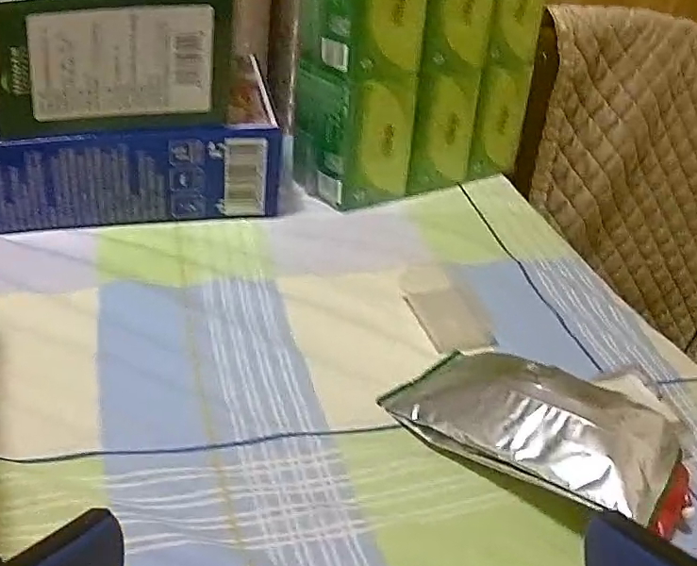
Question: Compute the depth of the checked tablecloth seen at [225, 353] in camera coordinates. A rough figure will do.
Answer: 0.49 metres

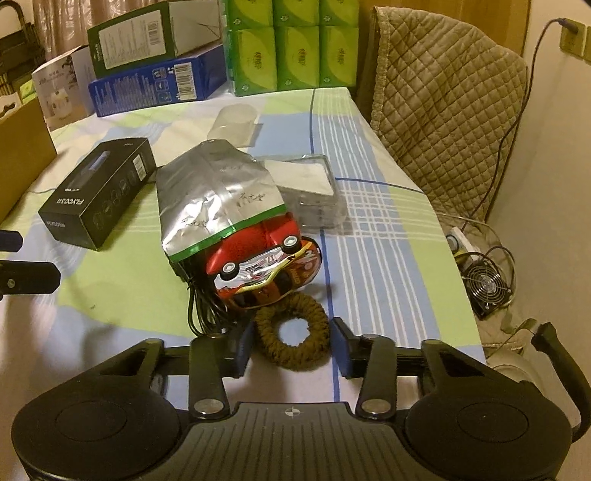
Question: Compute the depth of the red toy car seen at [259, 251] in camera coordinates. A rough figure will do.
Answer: 0.18 metres

